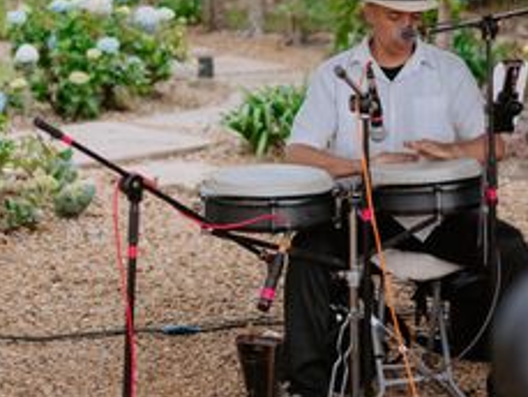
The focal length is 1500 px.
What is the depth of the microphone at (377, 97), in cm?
402.7
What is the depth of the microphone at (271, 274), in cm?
374.6
